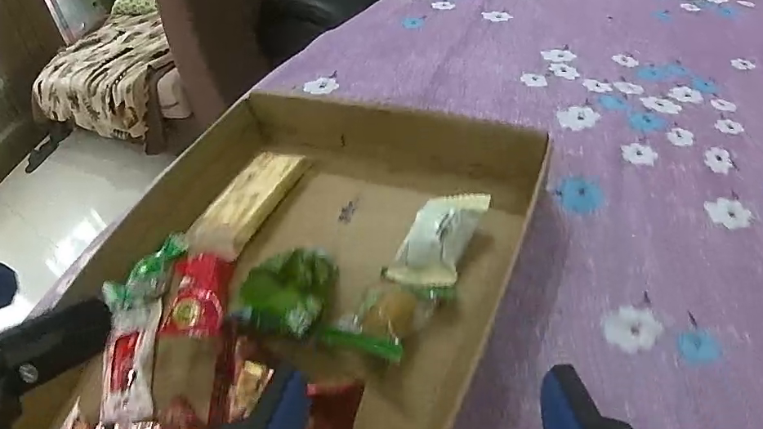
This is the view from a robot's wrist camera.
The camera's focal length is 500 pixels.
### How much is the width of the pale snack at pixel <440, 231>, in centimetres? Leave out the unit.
2.7

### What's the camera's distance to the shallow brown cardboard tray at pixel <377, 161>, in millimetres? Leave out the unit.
295

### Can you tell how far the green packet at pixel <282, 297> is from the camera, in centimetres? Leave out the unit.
20.2

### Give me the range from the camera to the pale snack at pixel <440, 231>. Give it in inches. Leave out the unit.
8.9

